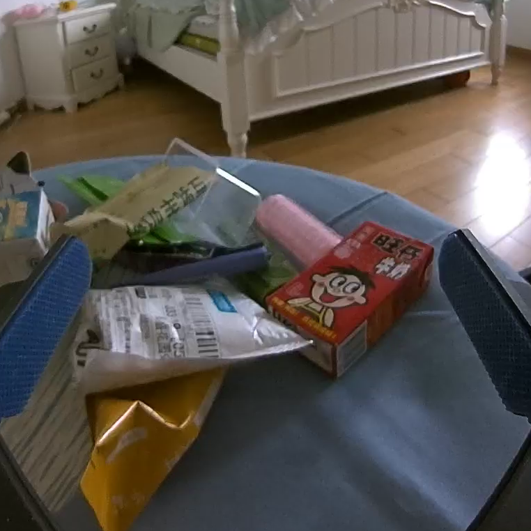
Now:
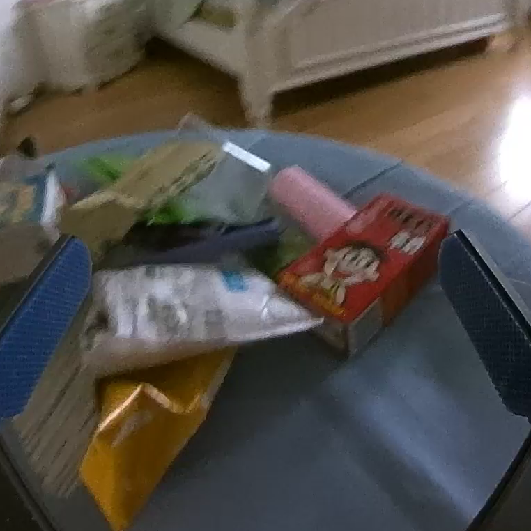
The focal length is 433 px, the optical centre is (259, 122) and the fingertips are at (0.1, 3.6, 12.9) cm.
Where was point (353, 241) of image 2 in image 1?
[340, 266]
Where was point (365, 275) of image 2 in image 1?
[353, 299]
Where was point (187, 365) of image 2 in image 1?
[180, 383]
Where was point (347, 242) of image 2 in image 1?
[334, 267]
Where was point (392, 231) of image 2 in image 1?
[378, 257]
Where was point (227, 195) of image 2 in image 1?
[215, 219]
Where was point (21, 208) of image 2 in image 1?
[13, 223]
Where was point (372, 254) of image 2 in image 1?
[359, 280]
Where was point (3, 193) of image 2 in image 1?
out of view
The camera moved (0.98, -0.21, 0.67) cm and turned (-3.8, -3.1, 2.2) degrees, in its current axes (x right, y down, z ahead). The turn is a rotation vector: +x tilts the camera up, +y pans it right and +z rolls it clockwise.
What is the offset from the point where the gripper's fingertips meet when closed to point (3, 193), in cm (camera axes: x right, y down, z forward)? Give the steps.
Same point in image 1: out of view, so can't triangulate
Depth by eye ≈ 19.0 cm
Right of the camera ≈ -13.0 cm
Down from the camera ≈ 3.6 cm
Offset = (right, down, depth) - fingertips = (-13.0, 3.6, 19.0) - (0.1, 3.6, 12.9) = (-13.1, 0.0, 6.1) cm
Between the fingers? no
